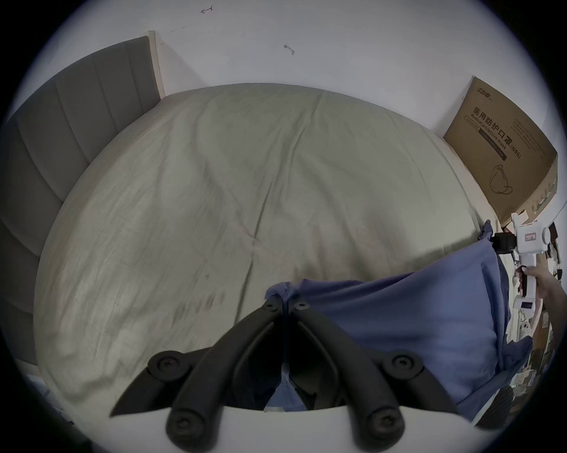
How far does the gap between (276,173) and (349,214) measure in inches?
4.26

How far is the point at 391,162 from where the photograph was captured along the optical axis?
0.273 metres

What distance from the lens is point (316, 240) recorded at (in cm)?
16.9

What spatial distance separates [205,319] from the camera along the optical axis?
0.395 ft

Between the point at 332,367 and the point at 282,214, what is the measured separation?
15.3cm

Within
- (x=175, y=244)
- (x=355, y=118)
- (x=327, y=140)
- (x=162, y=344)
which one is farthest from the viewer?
(x=355, y=118)

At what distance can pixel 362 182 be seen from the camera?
0.226 m

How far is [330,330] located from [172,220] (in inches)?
7.47

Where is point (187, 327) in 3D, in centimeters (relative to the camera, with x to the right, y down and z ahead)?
(-8.5, 8.8, 11.4)

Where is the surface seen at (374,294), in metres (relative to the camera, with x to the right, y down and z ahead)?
(0.088, 0.066, 0.140)

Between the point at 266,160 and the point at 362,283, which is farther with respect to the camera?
the point at 266,160

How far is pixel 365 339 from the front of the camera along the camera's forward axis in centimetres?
12.1

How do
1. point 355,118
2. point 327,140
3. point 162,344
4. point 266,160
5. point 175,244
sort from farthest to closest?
point 355,118 > point 327,140 > point 266,160 > point 175,244 > point 162,344

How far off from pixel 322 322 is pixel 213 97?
630 mm

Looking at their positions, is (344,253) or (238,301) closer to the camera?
(238,301)

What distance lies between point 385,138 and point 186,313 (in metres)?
0.508

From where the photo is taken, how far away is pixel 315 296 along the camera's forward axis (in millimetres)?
141

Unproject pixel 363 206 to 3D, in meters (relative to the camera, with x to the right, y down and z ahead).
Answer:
(0.102, -0.027, 0.201)

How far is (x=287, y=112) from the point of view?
0.342 metres

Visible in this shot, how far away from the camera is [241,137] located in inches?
10.32

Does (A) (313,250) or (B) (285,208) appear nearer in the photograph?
(A) (313,250)

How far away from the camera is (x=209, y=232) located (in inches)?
6.46

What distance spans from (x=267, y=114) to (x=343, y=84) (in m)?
0.498
